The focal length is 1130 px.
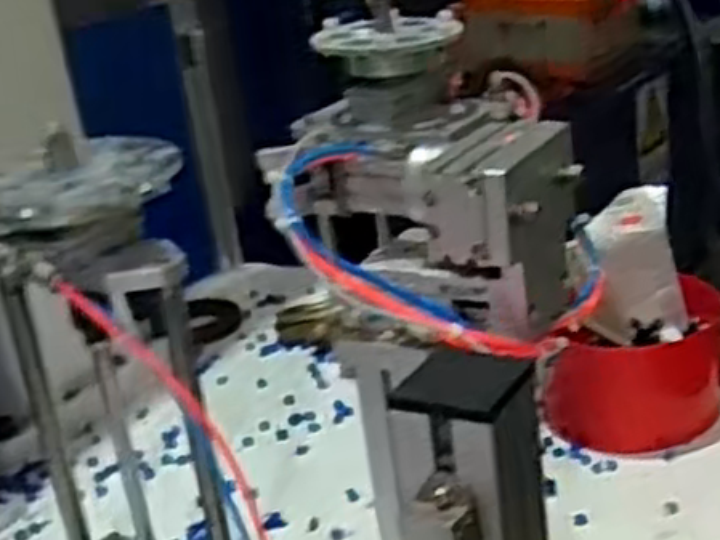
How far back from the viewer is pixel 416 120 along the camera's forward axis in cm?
101.3

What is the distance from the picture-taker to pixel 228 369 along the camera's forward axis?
1183mm

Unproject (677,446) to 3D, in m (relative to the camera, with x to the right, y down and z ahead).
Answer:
(0.269, 0.151, 0.930)

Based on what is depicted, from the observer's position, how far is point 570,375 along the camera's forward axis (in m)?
0.977

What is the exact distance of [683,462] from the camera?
2.981ft

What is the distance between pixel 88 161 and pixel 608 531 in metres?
0.453

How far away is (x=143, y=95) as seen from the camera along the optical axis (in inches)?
51.80

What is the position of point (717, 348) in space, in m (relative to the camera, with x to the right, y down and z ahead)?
(0.318, 0.071, 0.970)

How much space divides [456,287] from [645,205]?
1.475 feet

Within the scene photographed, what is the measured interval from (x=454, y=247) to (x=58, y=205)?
0.251 m

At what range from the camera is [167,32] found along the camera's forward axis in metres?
1.307

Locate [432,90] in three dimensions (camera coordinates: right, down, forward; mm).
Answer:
(68, -166, 1051)

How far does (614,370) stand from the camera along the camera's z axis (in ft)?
3.142

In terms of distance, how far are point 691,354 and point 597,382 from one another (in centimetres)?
8.6

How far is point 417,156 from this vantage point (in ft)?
1.951

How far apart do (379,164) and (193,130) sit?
2.584 ft

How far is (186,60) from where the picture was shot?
4.396 feet
